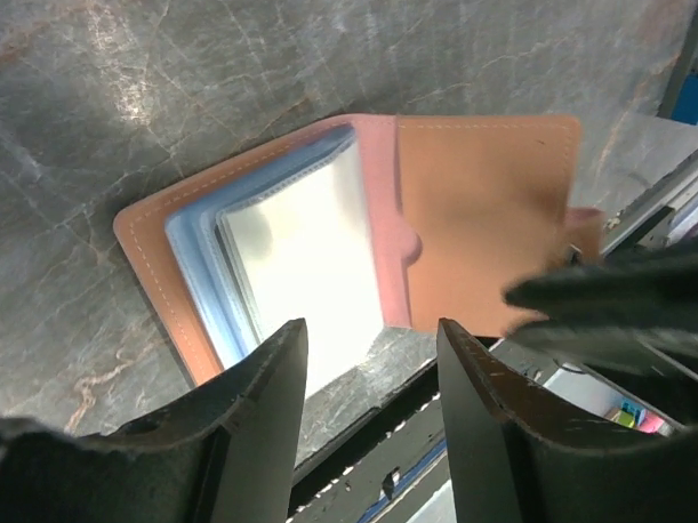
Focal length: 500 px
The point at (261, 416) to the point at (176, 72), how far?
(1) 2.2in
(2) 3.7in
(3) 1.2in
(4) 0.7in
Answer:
2
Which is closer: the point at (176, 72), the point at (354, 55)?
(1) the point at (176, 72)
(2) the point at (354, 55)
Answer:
1
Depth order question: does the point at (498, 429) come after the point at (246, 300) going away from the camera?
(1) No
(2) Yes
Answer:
1
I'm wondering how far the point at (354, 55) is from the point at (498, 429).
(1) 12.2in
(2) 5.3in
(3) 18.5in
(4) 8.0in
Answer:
2
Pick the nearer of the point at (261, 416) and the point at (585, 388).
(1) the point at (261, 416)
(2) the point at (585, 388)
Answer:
1
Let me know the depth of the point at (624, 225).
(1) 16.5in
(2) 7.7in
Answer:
1
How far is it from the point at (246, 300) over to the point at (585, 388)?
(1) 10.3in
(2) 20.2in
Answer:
2
